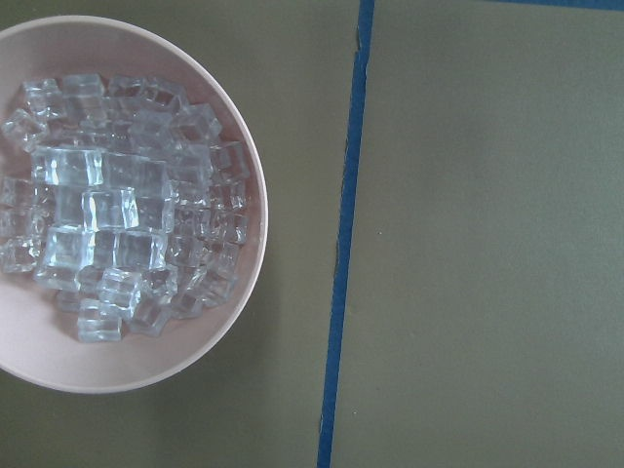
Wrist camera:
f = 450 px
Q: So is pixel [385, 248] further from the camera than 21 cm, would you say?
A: Yes.
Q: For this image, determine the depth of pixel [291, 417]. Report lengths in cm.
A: 34.8 cm.
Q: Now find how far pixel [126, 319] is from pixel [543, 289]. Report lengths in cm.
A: 29.1 cm.
